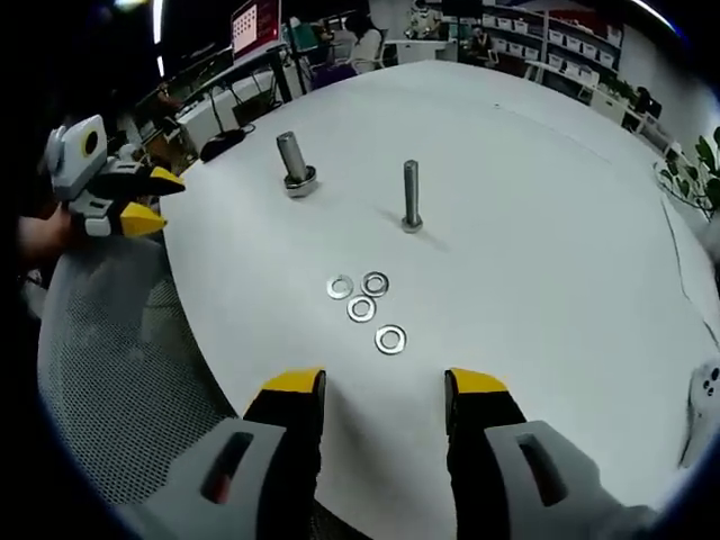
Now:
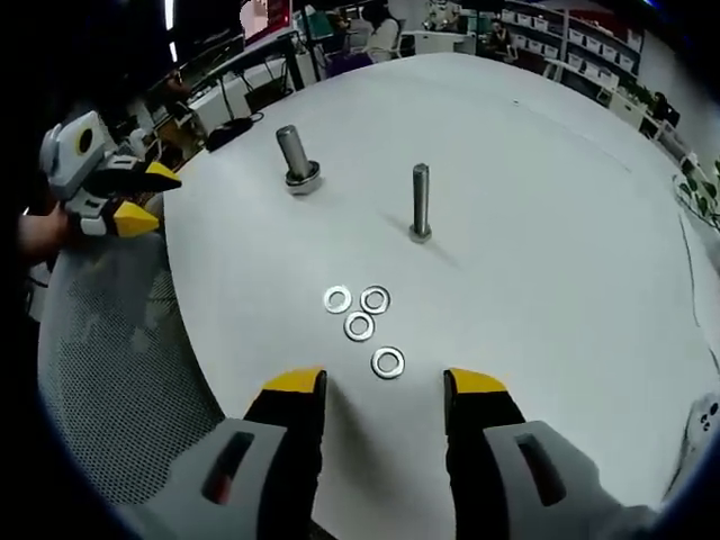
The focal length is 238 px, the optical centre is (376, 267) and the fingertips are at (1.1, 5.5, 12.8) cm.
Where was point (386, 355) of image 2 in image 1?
[388, 332]
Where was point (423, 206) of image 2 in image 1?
[414, 198]
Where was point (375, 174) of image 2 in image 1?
[367, 175]
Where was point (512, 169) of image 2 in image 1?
[495, 166]
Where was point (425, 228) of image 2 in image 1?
[417, 219]
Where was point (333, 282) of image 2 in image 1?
[334, 272]
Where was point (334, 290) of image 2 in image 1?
[336, 278]
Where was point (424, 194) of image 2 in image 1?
[414, 187]
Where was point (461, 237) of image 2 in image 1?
[451, 227]
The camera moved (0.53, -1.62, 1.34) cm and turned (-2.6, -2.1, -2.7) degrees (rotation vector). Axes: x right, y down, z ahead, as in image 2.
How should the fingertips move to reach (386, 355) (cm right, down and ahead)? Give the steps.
Match in image 1: (388, 332)
Lens distortion: small
Corrected for the turn = (388, 332) rotated by (2.6, 2.1, 2.7) degrees = (394, 321)
Parallax in y = 321 - 355 = -34 px
Pixels from centre = 321 - 267 = 54 px
Depth = (focal length * move down - pixels from centre * move ahead) / parallax = (238 * (-1.62) - 54 * 1.34) / (-34) = (-385.56 - 72.36) / (-34) = -457.92 / (-34) = 13.5 cm
Right of the camera ~ 0.6 cm
Down from the camera ~ 5.2 cm
Offset = (right, down, depth) - fingertips = (0.6, 5.2, 13.5) - (1.1, 5.5, 12.8) = (-0.5, -0.3, 0.7) cm
Is that point where the fingertips would close? maybe
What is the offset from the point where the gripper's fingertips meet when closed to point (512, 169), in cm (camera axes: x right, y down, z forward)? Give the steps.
Match in image 1: (495, 166)
Lens distortion: too large to triangulate
Estimated depth ~ 20.6 cm
Right of the camera ~ 14.4 cm
Down from the camera ~ -10.4 cm
Offset = (right, down, depth) - fingertips = (14.4, -10.4, 20.6) - (1.1, 5.5, 12.8) = (13.3, -15.9, 7.8) cm
Is that point where the fingertips would close? no
